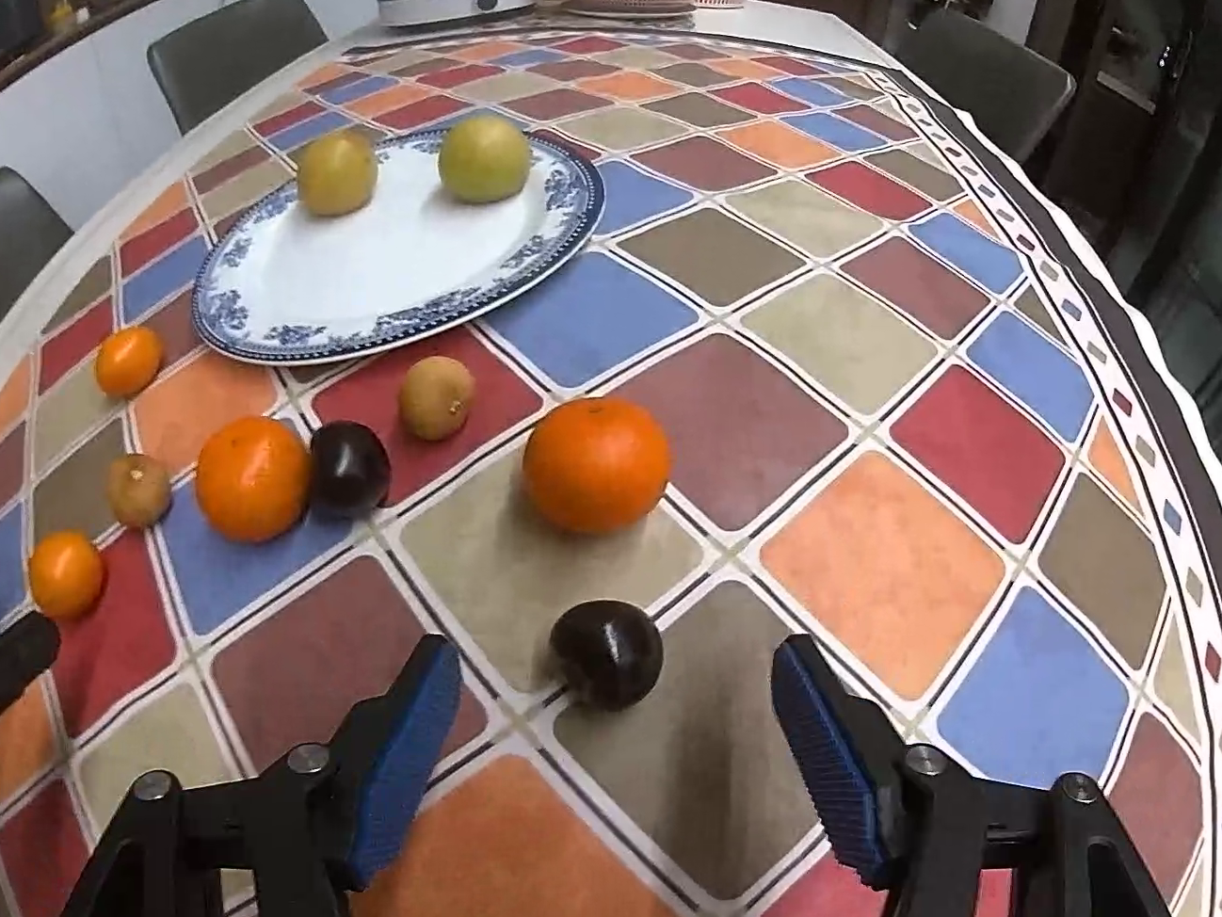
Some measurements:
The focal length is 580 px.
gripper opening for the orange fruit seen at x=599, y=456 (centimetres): 3.9
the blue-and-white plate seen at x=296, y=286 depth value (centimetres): 23.7
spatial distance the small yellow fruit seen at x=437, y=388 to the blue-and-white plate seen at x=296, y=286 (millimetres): 132
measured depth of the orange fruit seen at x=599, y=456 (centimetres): 14.7
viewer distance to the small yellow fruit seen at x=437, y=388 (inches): 6.9
